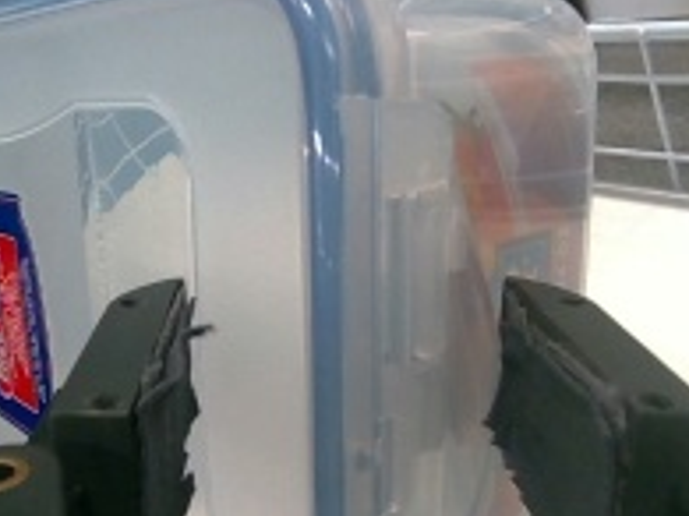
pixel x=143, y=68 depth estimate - 0.137 m.
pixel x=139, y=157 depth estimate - 0.149 m.
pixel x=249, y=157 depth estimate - 0.110 m.
